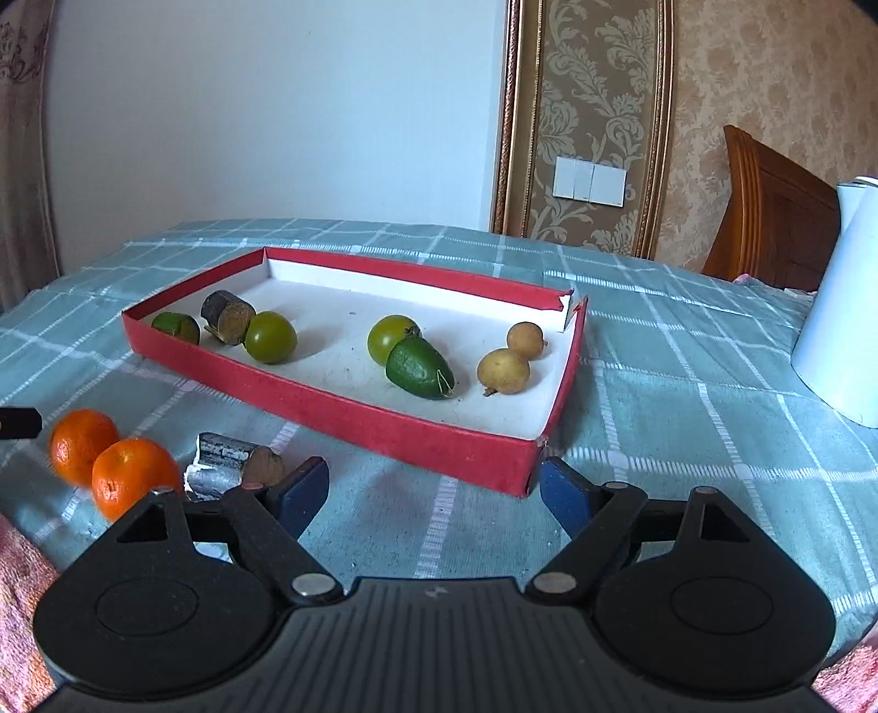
I need the width of the small brown round fruit at pixel (504, 372). Roughly is fine.
Answer: Around 3 centimeters
which of the box and the green fruit at pixel (269, 340) does the camera see from farther away
Answer: The green fruit
between the wooden headboard and the small brown round fruit at pixel (504, 372) which is further from camera
Answer: The wooden headboard
